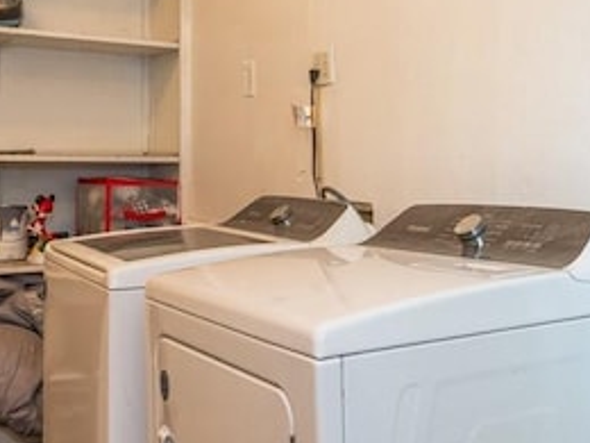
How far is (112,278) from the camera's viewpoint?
173 cm

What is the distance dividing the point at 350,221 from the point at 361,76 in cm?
46

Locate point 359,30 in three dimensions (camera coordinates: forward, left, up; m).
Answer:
(2.25, -0.18, 0.53)

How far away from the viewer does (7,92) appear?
333 centimetres

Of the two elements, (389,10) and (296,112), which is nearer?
(389,10)

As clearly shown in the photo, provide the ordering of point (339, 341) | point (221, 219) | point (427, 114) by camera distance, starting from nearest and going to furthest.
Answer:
point (339, 341) → point (427, 114) → point (221, 219)

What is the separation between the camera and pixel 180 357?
57.7 inches

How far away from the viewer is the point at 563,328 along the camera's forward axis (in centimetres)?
130

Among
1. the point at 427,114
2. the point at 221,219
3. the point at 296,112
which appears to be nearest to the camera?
the point at 427,114

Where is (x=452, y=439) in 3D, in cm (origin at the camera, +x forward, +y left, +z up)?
(119, -23, -31)

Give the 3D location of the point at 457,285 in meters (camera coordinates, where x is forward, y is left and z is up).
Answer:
(1.24, -0.25, -0.10)

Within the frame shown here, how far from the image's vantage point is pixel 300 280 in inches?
54.5

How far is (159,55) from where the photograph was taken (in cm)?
347

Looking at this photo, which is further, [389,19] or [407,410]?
[389,19]

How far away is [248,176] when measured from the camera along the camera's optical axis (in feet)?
9.38

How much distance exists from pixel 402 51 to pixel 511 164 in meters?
0.48

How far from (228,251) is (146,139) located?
5.99 ft

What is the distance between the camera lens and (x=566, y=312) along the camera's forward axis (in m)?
1.30

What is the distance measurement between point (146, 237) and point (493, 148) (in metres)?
0.90

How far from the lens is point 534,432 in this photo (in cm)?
127

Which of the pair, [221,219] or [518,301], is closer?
[518,301]

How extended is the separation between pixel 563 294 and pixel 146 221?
2.18 m

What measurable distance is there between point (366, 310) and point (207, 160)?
6.85ft
